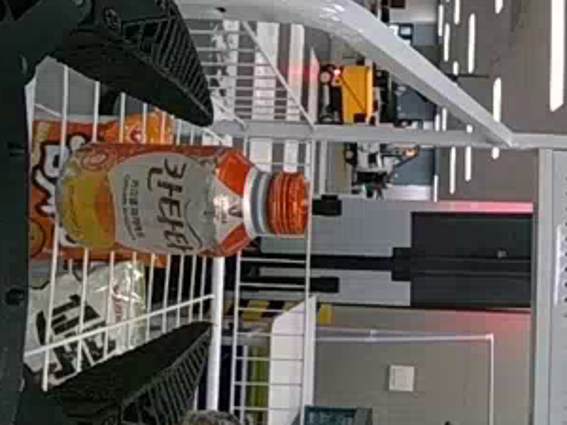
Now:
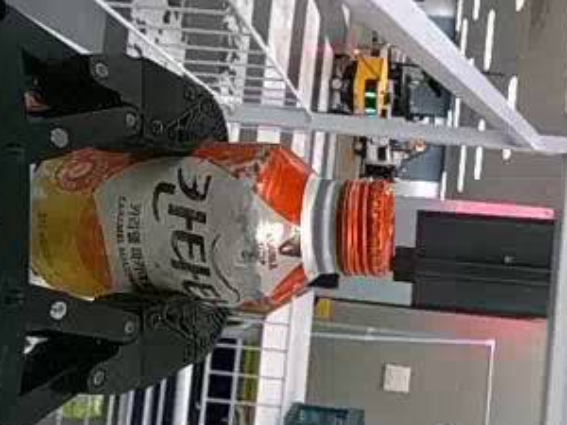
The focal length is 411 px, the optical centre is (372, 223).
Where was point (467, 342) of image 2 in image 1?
[467, 338]
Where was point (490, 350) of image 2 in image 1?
[490, 345]
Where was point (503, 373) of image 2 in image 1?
[504, 366]
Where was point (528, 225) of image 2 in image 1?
[519, 220]
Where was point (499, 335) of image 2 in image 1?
[498, 329]
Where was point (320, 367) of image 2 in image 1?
[325, 372]
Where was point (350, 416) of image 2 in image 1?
[358, 415]
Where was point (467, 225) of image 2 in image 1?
[460, 223]
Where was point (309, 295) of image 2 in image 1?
[310, 301]
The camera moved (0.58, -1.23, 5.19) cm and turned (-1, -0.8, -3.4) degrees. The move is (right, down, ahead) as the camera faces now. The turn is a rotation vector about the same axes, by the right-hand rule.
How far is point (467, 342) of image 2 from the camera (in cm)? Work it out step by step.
Same point in image 1: (467, 338)
Lens distortion: small
Without the rotation = (467, 338) rotated by (1, 0.8, 3.4) degrees = (466, 336)
Shift in y = 336 - 342 = -6 px, too small to triangulate
Estimated depth ≈ 193.6 cm
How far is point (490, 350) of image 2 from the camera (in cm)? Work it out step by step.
Same point in image 1: (490, 345)
Lens distortion: small
Without the rotation = (490, 345) rotated by (1, 0.8, 3.4) degrees = (488, 345)
Shift in y = 345 - 350 = -5 px, too small to triangulate
Estimated depth ≈ 192.9 cm
